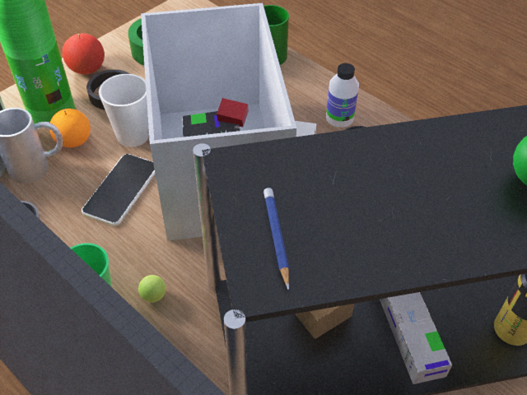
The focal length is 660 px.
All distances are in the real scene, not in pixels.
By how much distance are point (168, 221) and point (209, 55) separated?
32.0 cm

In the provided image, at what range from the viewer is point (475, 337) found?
932 millimetres

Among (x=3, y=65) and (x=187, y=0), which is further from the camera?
(x=3, y=65)

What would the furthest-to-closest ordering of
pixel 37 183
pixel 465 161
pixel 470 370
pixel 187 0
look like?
1. pixel 187 0
2. pixel 37 183
3. pixel 470 370
4. pixel 465 161

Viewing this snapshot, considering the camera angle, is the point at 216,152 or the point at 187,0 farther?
the point at 187,0

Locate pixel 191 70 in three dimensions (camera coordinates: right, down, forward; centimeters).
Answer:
(-12.8, -22.6, 116.7)

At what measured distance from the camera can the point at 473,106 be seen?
2247 mm

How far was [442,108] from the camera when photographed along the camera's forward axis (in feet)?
7.350

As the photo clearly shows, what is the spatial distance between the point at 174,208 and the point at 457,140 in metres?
0.429

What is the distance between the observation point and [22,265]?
590mm

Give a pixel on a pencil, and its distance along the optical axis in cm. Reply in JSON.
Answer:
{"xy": [277, 235], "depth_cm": 68.0}

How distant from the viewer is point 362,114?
1.241 meters

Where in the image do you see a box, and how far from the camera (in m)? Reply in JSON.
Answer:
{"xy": [417, 337], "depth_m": 0.889}

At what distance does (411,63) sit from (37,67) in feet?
5.243

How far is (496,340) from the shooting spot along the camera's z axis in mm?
929

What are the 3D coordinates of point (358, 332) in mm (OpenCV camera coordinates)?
(135, 191, 936)

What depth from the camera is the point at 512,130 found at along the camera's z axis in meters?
0.795

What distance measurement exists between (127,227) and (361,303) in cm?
39.3

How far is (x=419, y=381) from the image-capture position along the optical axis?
2.896 ft
